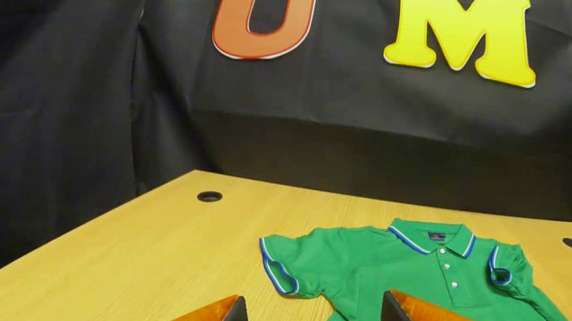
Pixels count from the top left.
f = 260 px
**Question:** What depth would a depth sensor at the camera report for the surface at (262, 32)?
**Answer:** 51.1 cm

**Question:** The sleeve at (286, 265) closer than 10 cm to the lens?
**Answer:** No

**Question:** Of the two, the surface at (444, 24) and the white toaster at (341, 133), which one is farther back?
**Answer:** There isn't a white toaster in this view.

